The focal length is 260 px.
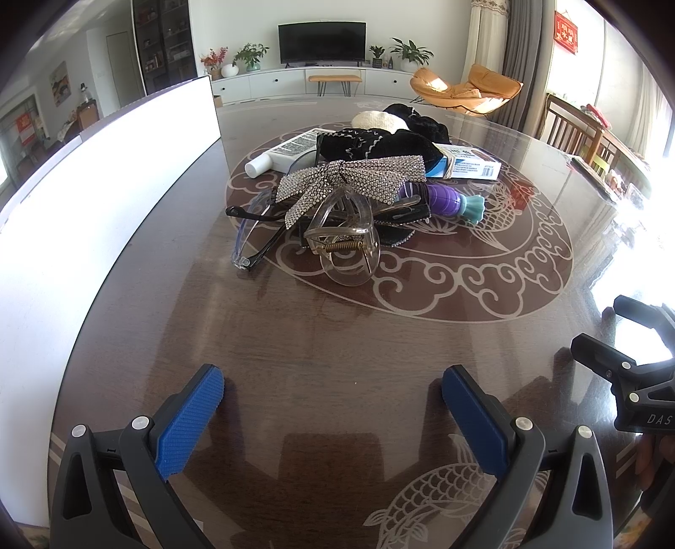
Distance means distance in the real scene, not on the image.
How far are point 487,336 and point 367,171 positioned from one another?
4.32 inches

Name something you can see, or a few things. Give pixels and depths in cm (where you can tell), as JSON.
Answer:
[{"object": "white tube", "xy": [281, 156], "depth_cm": 20.9}, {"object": "rhinestone bow", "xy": [350, 180], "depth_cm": 12.0}, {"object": "purple toy", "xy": [447, 202], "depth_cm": 16.3}, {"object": "dark round table", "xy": [321, 338], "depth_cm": 12.8}, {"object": "long white board", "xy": [97, 178]}, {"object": "blue-white box", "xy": [468, 165], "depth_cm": 20.8}]

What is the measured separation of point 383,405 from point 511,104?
2.79 meters

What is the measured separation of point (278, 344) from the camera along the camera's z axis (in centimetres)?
12.6

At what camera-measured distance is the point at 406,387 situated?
11.3 cm

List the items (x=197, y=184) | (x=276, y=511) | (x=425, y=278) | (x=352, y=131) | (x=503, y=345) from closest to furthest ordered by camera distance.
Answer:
(x=276, y=511), (x=503, y=345), (x=425, y=278), (x=352, y=131), (x=197, y=184)

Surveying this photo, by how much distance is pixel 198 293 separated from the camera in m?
0.14

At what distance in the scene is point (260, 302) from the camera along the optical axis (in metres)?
0.14

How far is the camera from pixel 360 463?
93 millimetres

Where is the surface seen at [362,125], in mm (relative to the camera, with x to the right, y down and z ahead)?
(31, -165, 216)

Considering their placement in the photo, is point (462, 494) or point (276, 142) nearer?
point (462, 494)

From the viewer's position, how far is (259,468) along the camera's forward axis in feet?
0.30

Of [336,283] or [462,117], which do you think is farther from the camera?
[462,117]

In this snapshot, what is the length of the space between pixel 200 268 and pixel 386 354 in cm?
12.7

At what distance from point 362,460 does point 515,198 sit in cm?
28.2

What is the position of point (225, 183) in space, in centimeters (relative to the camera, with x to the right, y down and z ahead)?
(-9.9, -10.4, 21.8)

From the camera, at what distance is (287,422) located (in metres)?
0.10

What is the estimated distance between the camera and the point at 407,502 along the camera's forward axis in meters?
0.08
